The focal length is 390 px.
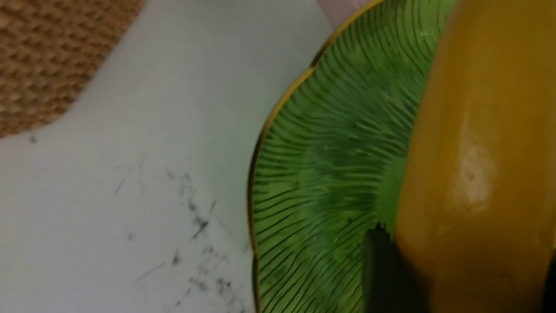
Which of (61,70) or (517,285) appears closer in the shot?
(517,285)

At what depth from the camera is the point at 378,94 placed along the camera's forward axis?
0.230m

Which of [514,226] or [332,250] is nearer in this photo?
[514,226]

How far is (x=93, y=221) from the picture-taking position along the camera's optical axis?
0.221m

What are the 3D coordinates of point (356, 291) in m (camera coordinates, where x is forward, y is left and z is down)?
(0.219, -0.039, 0.071)

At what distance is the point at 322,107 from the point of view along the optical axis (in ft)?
0.697

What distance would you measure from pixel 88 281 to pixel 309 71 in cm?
16.4

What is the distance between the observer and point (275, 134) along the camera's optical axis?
0.197 meters

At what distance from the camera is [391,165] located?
23.4 cm

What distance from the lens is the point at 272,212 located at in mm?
198

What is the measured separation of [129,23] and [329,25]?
0.120 m

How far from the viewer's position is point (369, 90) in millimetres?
227

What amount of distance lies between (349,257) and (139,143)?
0.138 meters

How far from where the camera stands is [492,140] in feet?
0.267

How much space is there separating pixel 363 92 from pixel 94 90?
158mm

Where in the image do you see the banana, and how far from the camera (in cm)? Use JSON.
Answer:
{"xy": [478, 152], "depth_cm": 8.2}

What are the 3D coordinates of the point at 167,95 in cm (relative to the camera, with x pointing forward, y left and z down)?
(23.7, 7.1, -4.1)
